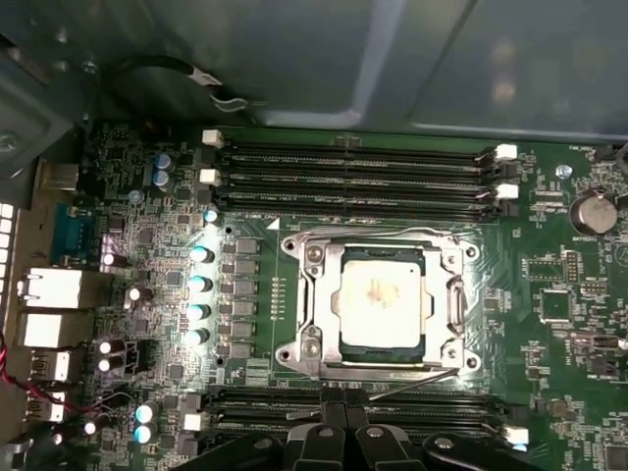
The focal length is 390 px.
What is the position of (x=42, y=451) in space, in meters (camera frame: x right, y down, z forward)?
(-0.124, 0.096, 0.175)

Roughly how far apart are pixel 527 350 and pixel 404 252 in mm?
80

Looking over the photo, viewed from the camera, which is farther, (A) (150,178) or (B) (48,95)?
(A) (150,178)

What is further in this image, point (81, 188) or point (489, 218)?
point (489, 218)

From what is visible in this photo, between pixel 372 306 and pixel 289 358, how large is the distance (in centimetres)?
4.9

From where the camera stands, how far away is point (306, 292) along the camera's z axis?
194 millimetres

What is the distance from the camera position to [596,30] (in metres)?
0.13

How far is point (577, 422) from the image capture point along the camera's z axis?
0.633 ft

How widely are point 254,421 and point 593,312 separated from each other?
182mm

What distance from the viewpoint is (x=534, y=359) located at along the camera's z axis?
0.20 meters

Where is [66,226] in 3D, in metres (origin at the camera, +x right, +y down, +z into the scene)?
(-0.123, -0.007, 0.190)

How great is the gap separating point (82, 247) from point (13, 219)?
36mm

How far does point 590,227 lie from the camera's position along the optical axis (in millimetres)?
200

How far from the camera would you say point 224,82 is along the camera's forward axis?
17.5 centimetres

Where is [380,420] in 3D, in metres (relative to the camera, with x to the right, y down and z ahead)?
(0.032, 0.088, 0.188)

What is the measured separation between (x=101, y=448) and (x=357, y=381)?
129 millimetres

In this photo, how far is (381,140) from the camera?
0.21 meters

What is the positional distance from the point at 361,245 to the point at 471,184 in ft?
0.22

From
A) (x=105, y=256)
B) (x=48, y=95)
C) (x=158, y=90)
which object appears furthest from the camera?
(x=105, y=256)

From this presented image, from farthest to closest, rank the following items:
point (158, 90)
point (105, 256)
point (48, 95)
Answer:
point (105, 256) → point (158, 90) → point (48, 95)

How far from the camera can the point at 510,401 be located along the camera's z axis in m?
0.19

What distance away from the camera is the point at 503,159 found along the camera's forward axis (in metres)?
0.19
